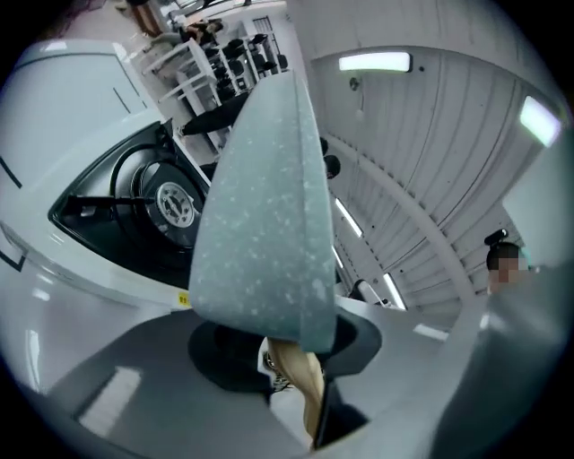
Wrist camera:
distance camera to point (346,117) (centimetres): 228.7
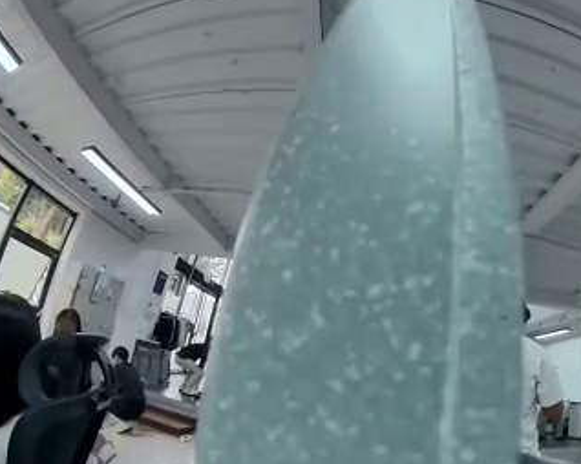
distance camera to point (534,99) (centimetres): 133.0
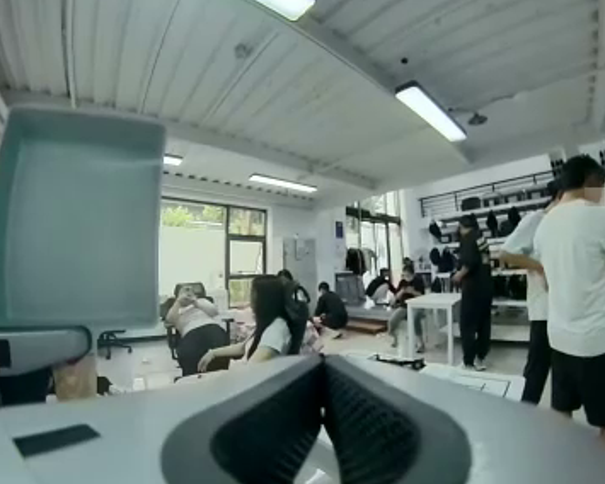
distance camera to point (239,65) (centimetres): 194.9
